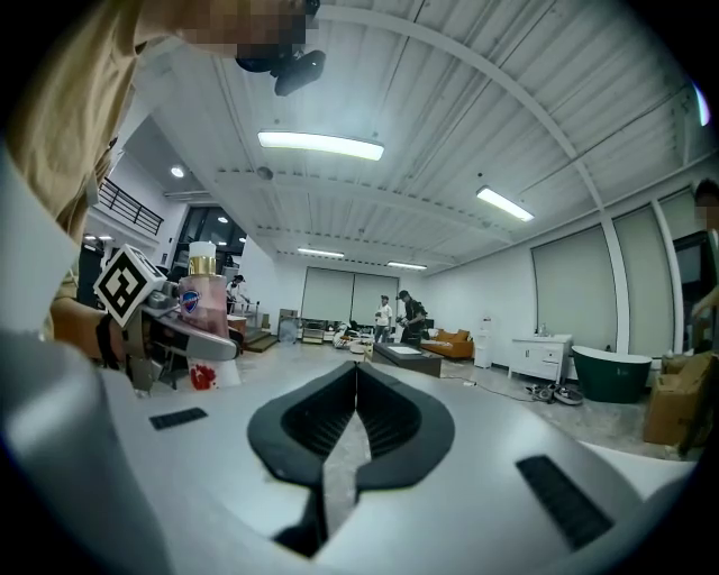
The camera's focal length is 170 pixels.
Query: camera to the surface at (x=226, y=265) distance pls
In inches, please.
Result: 215.6in
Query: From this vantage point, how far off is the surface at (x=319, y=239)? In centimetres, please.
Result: 402.7cm
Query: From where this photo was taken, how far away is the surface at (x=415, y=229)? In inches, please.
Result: 130.5in
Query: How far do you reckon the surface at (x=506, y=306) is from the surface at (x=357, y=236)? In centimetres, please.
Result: 371.4cm
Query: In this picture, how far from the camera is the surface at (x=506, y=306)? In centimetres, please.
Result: 299.2cm
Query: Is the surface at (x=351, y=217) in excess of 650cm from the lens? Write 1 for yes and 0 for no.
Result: 0
